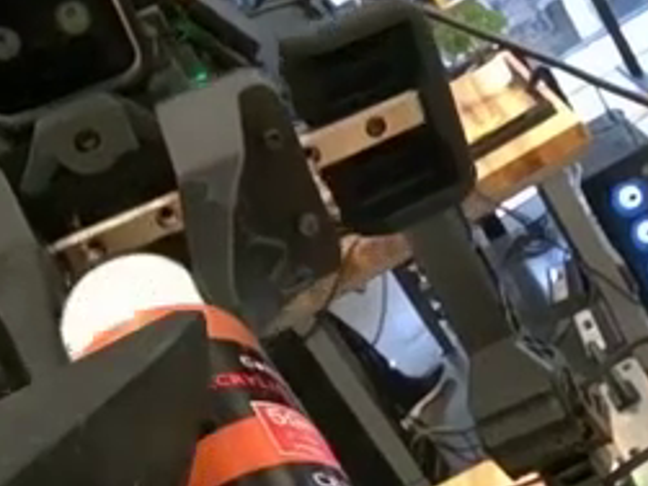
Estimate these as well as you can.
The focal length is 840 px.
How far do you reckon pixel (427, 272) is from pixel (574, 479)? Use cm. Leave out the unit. 19.3
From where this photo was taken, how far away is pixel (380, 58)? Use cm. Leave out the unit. 22.7
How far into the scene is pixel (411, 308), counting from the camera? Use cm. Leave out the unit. 261.2
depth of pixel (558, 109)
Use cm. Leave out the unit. 162.8
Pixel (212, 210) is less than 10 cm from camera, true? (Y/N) N
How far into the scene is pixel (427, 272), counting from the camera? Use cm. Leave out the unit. 59.4
